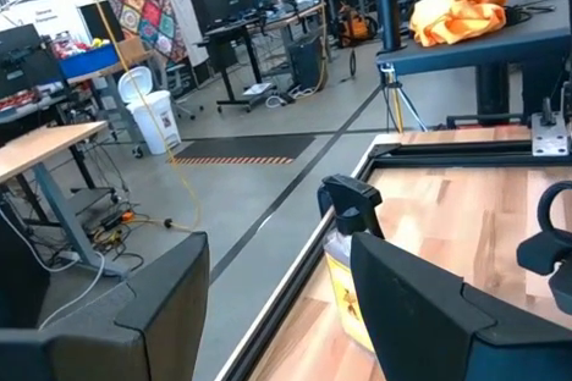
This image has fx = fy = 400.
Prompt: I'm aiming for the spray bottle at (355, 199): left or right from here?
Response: right

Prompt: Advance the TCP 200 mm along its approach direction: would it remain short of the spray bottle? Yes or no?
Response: yes

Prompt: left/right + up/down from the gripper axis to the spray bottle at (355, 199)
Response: right 92 mm; down 89 mm

